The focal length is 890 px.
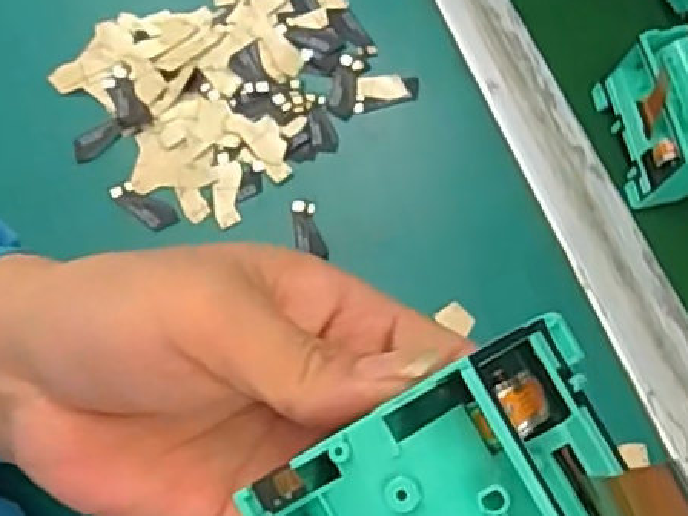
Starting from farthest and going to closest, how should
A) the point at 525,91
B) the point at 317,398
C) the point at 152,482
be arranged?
the point at 525,91 → the point at 152,482 → the point at 317,398

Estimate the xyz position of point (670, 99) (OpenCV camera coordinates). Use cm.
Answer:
(14.9, -7.3, 39.3)

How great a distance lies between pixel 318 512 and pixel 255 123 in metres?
0.288

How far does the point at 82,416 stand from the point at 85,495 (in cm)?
1.8

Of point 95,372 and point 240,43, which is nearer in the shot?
point 95,372

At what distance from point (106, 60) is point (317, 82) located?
0.358 ft

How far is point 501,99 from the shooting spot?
442 mm

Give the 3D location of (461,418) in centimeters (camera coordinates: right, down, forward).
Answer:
(2.4, 3.2, 17.8)

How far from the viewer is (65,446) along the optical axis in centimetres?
22.2

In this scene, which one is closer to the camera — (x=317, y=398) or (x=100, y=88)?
(x=317, y=398)

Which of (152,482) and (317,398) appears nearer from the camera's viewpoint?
(317,398)

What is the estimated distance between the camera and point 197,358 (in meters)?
0.201

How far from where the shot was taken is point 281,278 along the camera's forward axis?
219mm

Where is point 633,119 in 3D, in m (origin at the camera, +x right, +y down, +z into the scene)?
(0.141, -0.068, 0.421)

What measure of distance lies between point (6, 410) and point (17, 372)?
1.0 centimetres

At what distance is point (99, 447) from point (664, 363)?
24.8cm

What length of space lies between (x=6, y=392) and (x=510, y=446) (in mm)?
130

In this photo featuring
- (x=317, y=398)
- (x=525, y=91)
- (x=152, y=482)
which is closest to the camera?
(x=317, y=398)

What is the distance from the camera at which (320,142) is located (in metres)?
0.442

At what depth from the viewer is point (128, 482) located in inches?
8.64

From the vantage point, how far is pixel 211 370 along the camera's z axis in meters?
0.201

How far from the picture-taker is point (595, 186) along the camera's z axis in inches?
16.38

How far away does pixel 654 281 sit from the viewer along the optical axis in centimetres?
38.9
